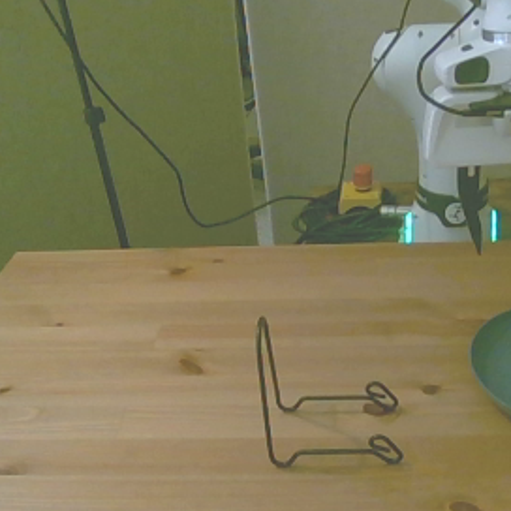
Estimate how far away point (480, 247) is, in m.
0.764
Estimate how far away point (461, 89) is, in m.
0.668
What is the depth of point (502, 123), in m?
0.699
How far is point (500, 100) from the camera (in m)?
0.685
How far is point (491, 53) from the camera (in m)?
0.657
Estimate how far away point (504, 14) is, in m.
0.643
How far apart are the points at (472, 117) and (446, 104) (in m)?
0.032
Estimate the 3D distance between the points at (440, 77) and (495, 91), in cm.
5.2
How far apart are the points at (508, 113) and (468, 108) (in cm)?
4.0
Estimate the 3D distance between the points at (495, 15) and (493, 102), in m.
0.075
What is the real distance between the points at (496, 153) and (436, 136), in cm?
6.2
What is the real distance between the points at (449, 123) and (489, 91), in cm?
4.6
